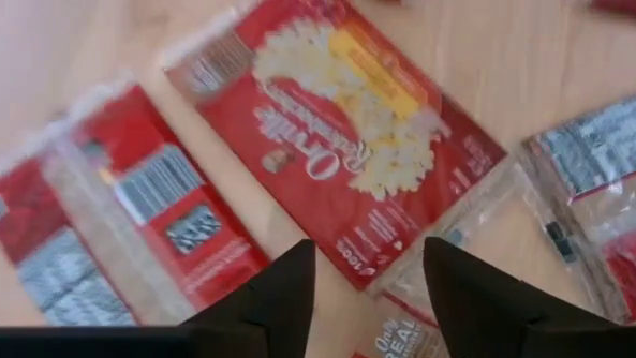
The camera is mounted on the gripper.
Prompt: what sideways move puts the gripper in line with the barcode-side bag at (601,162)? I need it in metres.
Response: 0.129 m to the right

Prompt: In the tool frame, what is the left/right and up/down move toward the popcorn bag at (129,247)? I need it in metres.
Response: 0.114 m to the left and 0.027 m down

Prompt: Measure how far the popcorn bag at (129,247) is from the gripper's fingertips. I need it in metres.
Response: around 0.129 m

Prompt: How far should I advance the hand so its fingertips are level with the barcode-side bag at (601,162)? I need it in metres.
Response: around 0.081 m

